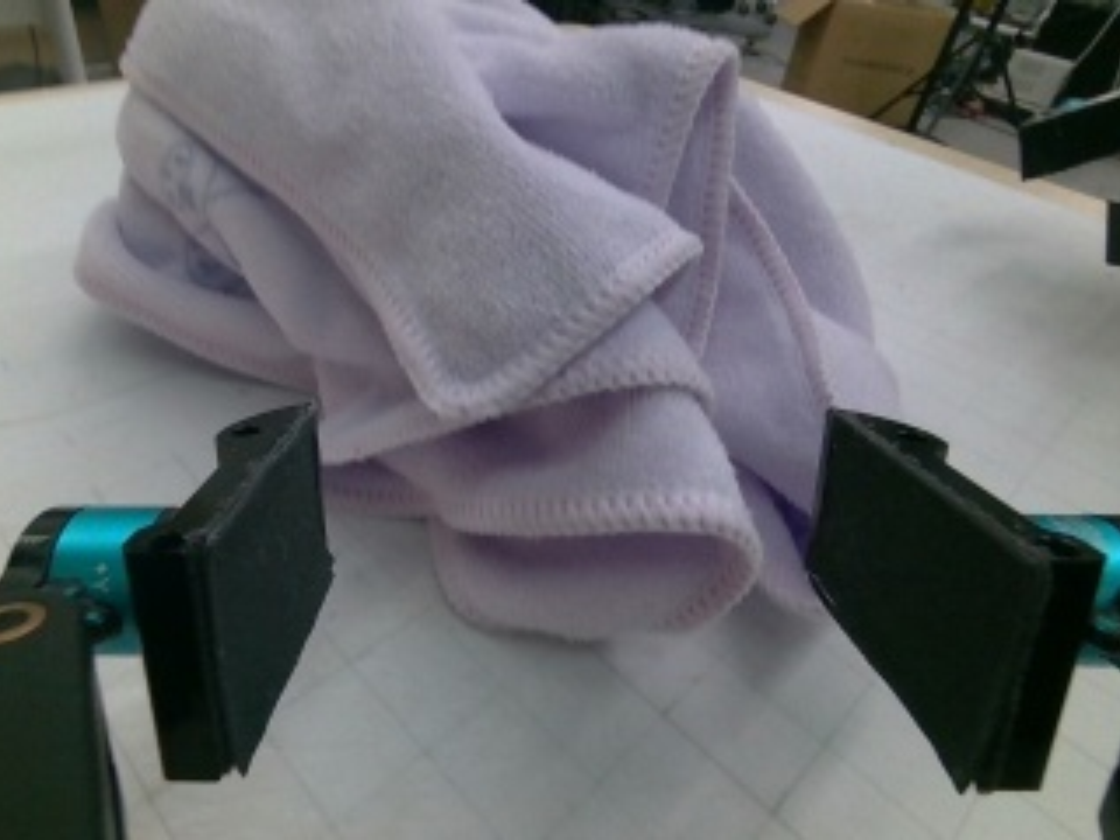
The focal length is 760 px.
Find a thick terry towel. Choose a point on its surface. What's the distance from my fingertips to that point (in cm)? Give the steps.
Where the fingertips would meet: at (558, 470), depth ≈ 11.4 cm
Thick terry towel: at (463, 218), depth ≈ 13.5 cm
Forward = object depth - fingertip depth = 13.5 - 11.4 = 2.1 cm
Right of the fingertips ≈ -1.5 cm
Down from the fingertips ≈ -4.3 cm
Straight-line distance = √(forward² + right² + down²) = √(2.1² + (-1.5)² + (-4.3)²) = 5.0 cm
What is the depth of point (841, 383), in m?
0.164
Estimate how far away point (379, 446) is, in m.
0.146
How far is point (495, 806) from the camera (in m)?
0.129
